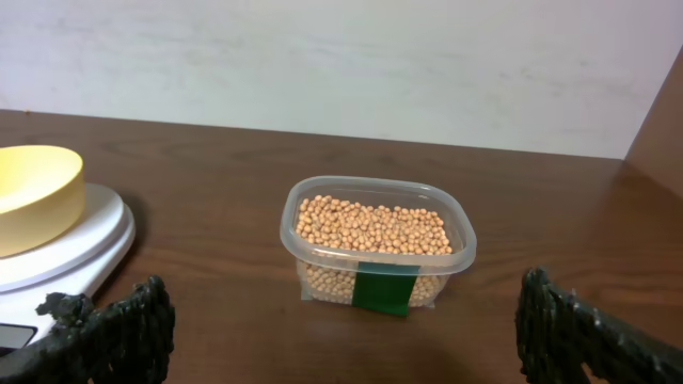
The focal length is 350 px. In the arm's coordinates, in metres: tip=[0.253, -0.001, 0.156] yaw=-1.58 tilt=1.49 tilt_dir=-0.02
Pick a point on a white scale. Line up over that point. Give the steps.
White scale: at (67, 267)
Going straight down, the gripper lands: below the picture
Gap right in the picture ≈ -0.202 m
Gap up in the picture ≈ 0.136 m
Picture right, in the arm's axes = (cos(yaw), sin(yaw)) = (cos(-1.58), sin(-1.58)) = (-0.009, -1.000)
Picture up, in the arm's axes = (-sin(yaw), cos(yaw)) = (1.000, -0.009)
Move = gap right * picture right + gap up * picture up = -0.202 * (-0.009, -1.000) + 0.136 * (1.000, -0.009) = (0.138, 0.201) m
Goal = tip + move = (0.253, -0.001) + (0.138, 0.201) = (0.391, 0.200) m
Distance to move = sqrt(0.138^2 + 0.201^2) = 0.244 m
Lined up before the move (within 0.02 m)? 0.244 >= 0.02, so no
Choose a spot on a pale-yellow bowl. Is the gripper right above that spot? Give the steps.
Pale-yellow bowl: at (41, 169)
Going straight down, the gripper lands: below the picture
Gap right in the picture ≈ -0.271 m
Gap up in the picture ≈ 0.220 m
Picture right, in the arm's axes = (cos(yaw), sin(yaw)) = (cos(-1.58), sin(-1.58)) = (-0.009, -1.000)
Picture up, in the arm's axes = (-sin(yaw), cos(yaw)) = (1.000, -0.009)
Move = gap right * picture right + gap up * picture up = -0.271 * (-0.009, -1.000) + 0.220 * (1.000, -0.009) = (0.222, 0.269) m
Goal = tip + move = (0.253, -0.001) + (0.222, 0.269) = (0.475, 0.268) m
Distance to move = sqrt(0.222^2 + 0.269^2) = 0.349 m
Lined up (within 0.02 m)? 0.349 >= 0.02, so no
